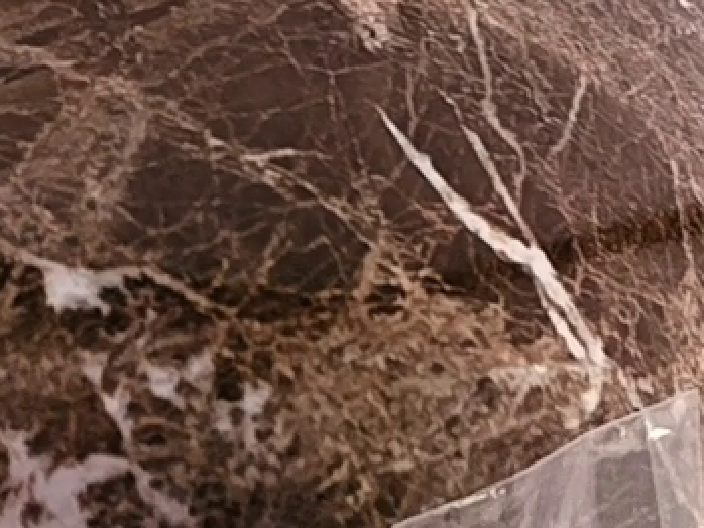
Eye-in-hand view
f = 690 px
The estimated depth of the spot at pixel [531, 430] from the camera is 13.7 cm.
Relative to the camera, the spot at pixel [7, 460] sits at a depth of 8.1 cm.
The depth of the spot at pixel [1, 69] is 9.2 cm.
From the lens, the spot at pixel [620, 398] is about 15.7 cm away.
The spot at pixel [432, 55] is at a depth of 14.5 cm.
The depth of the spot at pixel [696, 29] is 24.2 cm.
The distance from the camera to the spot at pixel [537, 138] comes out to 16.0 cm.
